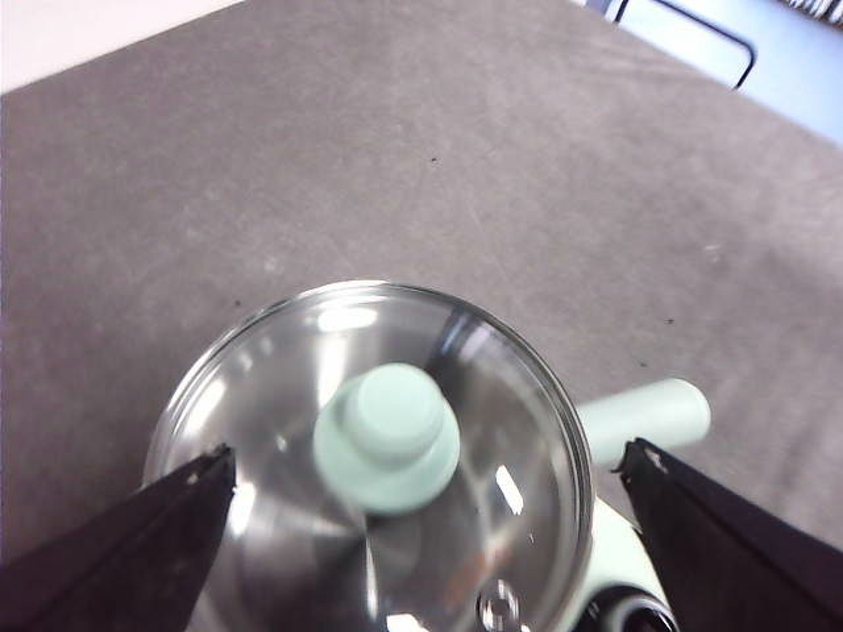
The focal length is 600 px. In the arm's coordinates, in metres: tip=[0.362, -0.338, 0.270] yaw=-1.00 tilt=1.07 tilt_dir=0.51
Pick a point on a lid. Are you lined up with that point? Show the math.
Lid: pixel (369, 462)
Going straight down, the gripper lands at: (403, 599)
Gap right in the picture ≈ -0.014 m
Gap up in the picture ≈ 0.032 m
Picture right, in the arm's axes = (cos(yaw), sin(yaw)) = (cos(-1.00), sin(-1.00)) = (0.540, -0.841)
Picture up, in the arm's axes = (-sin(yaw), cos(yaw)) = (0.841, 0.540)
Move = gap right * picture right + gap up * picture up = -0.014 * (0.540, -0.841) + 0.032 * (0.841, 0.540) = (0.019, 0.029) m
New position = tip + move = (0.362, -0.338) + (0.019, 0.029) = (0.381, -0.309) m
Distance to move = sqrt(0.019^2 + 0.029^2) = 0.035 m
Lined up (within 0.02 m)? 0.035 >= 0.02, so no
